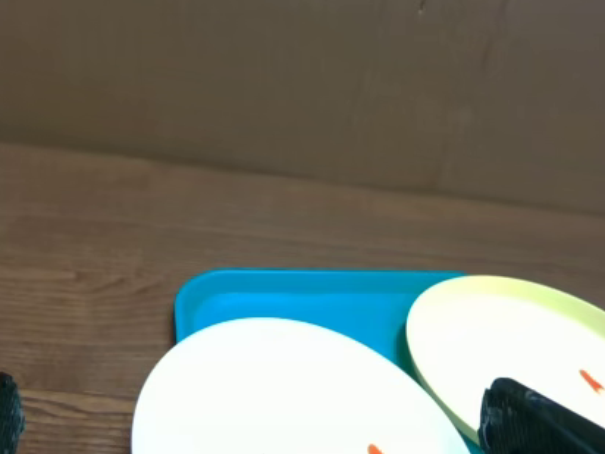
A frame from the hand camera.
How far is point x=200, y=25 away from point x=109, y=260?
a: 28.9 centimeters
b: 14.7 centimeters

a

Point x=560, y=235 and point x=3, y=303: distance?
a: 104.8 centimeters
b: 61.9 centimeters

b

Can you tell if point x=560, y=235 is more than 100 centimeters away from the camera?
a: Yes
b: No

b

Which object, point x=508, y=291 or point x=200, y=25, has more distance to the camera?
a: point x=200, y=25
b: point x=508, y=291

a

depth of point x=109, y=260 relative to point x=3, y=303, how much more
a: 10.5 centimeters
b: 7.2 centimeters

b

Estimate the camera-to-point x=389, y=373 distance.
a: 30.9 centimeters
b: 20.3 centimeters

a

